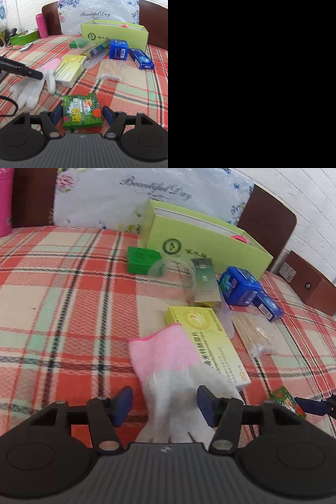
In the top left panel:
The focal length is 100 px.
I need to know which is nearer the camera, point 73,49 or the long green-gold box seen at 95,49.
The long green-gold box seen at 95,49

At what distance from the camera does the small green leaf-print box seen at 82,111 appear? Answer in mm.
About 134 mm

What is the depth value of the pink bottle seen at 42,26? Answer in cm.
About 53.8 cm

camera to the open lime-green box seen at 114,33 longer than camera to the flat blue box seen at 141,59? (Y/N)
Y

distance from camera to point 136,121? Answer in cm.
About 7.1 cm

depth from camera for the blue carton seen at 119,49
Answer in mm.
About 263 mm

